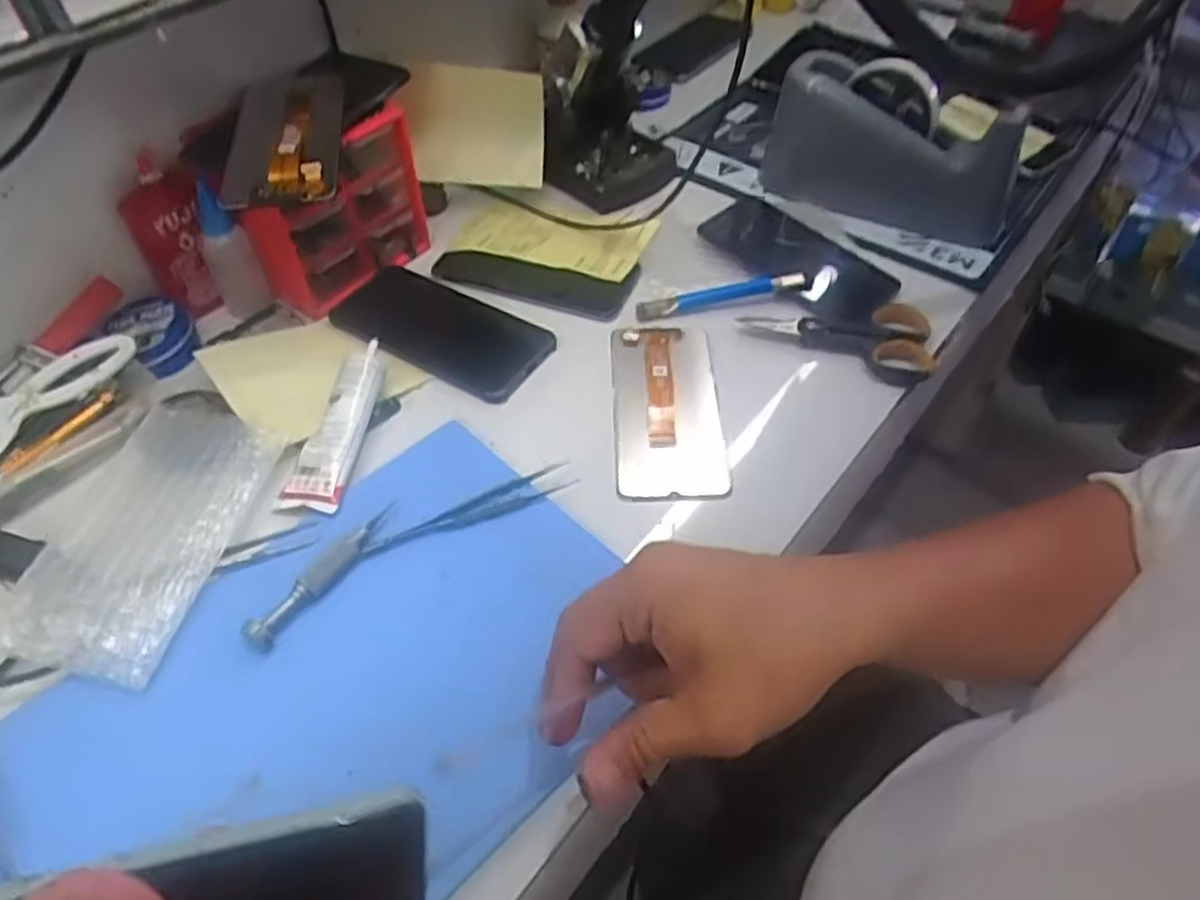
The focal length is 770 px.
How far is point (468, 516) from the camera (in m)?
0.462
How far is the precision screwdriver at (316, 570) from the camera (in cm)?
43.2
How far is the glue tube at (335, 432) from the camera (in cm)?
50.0
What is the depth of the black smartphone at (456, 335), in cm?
58.2
